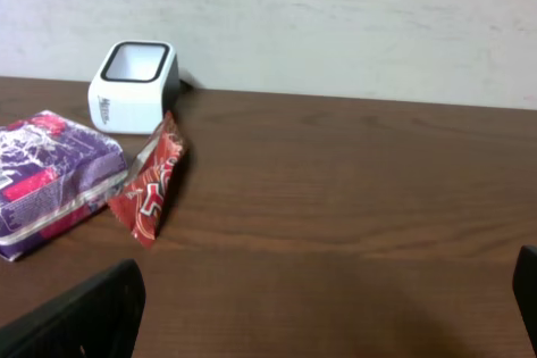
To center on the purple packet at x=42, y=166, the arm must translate left.
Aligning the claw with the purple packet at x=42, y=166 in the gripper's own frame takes 23.2 centimeters left and 6.6 centimeters down.
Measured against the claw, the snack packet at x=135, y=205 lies left.
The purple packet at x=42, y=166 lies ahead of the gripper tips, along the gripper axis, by 19.7 centimeters.
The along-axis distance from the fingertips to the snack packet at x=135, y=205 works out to 19.6 centimeters.
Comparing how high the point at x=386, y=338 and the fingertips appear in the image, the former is lower.
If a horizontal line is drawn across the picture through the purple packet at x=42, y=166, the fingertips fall below it.
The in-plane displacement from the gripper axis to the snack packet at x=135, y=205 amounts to 16.1 centimeters left and 10.2 centimeters down.
